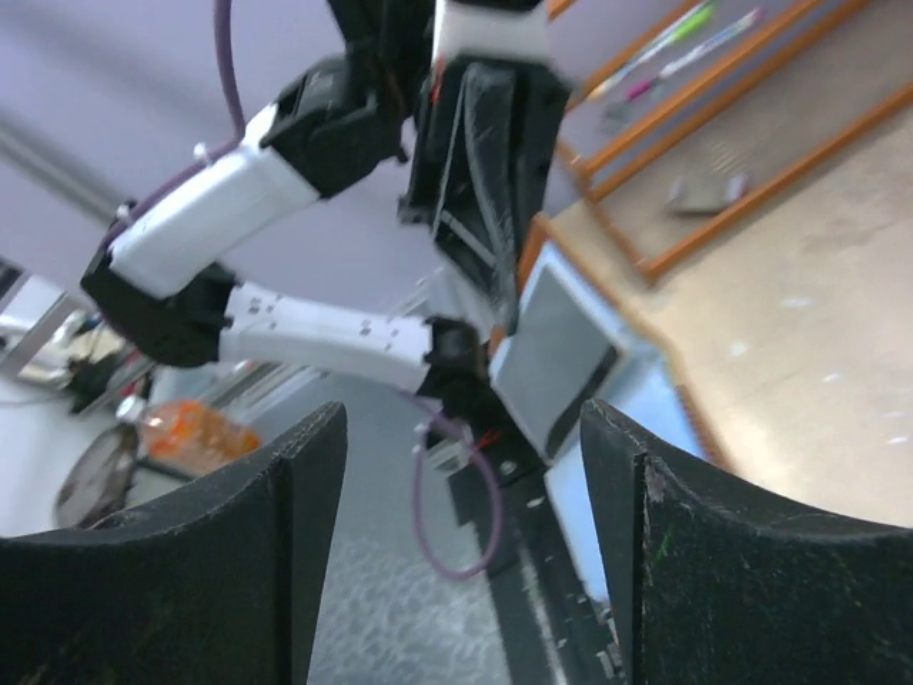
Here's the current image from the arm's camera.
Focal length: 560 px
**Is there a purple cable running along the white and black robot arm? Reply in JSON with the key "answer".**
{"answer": "yes"}

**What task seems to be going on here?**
Robot arms seem to be working at a table, but the exact task isn't clear.

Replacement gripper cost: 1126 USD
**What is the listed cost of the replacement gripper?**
1126 USD

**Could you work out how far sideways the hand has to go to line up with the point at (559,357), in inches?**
1.7 right

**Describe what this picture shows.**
A tilted, slightly blurry view past two black gripper fingers shows a white and black robot arm beside a tan work surface with a wooden frame, with an orange bottle in the background.

